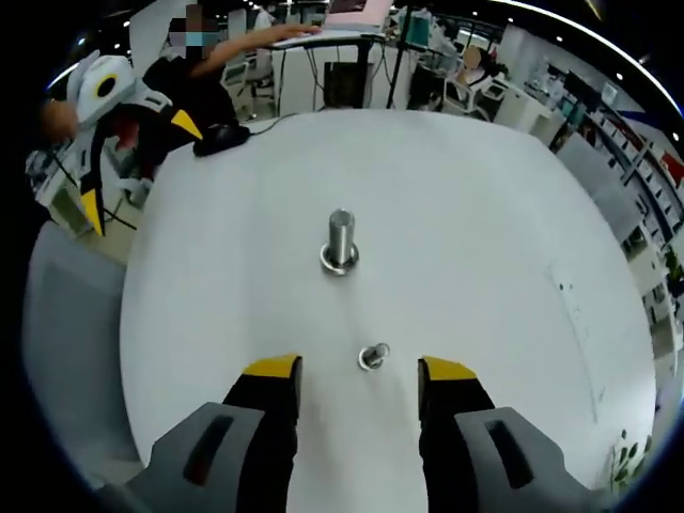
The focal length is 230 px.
- Are the camera and point (x=519, y=317) more than 0.1 m apart? Write 1 for yes and 0 for no.
- 1
- What's the camera depth reading for the small upright bolt at (x=373, y=356) in m? Use a full sentence.
- The camera's distance to the small upright bolt at (x=373, y=356) comes out to 0.160 m.
- How far into the scene is the large upright bolt at (x=340, y=241), counting from the camera in m? Use a full sentence.
- Looking through the camera, the large upright bolt at (x=340, y=241) is about 0.172 m away.
- Depth estimate for point (x=296, y=100), please. (Unit: m) Use a full sentence.
- Along the camera's viewing axis, point (x=296, y=100) is 1.455 m out.
- does the camera sit more than 0.16 m from point (x=233, y=154)
Write 1 for yes and 0 for no.
- 1
- Report the depth value at point (x=253, y=202). (Unit: m) Use a full sentence.
- From the lens, point (x=253, y=202) is about 0.251 m away.
